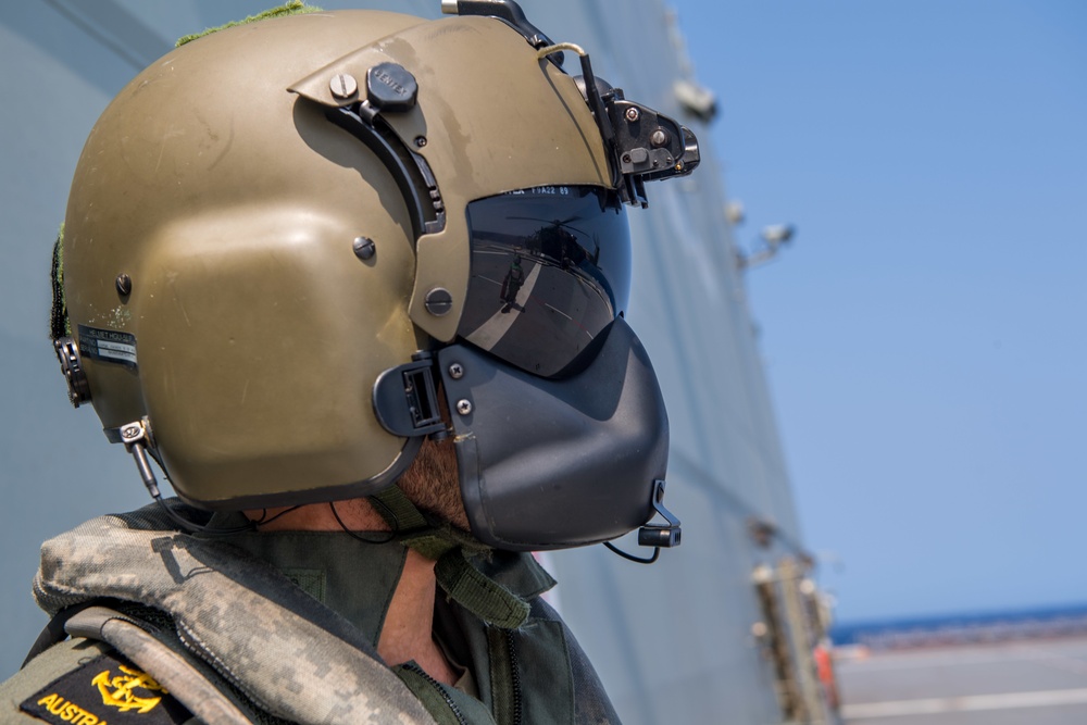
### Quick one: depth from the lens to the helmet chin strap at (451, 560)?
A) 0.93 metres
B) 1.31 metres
A

